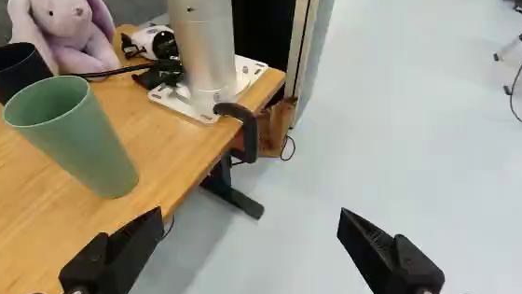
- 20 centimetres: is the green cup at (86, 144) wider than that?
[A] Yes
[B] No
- [B]
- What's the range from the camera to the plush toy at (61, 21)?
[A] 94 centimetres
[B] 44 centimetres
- [B]
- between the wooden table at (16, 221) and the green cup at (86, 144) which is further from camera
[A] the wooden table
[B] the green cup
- [A]
